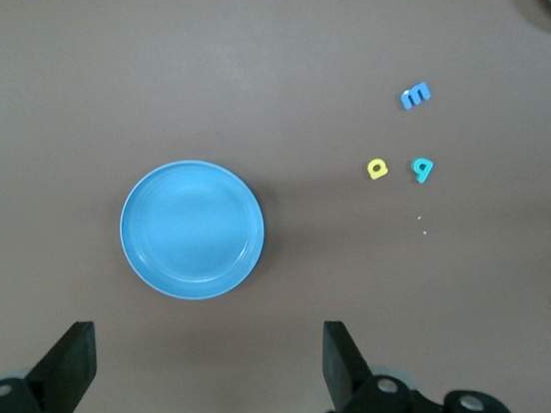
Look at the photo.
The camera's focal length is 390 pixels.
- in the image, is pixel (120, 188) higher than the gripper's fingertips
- Yes.
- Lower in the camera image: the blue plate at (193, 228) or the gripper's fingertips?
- The gripper's fingertips.
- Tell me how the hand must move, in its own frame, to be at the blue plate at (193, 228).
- Left: 4.9 cm, then down: 3.5 cm, then forward: 38.0 cm.
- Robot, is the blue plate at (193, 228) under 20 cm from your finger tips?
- No.
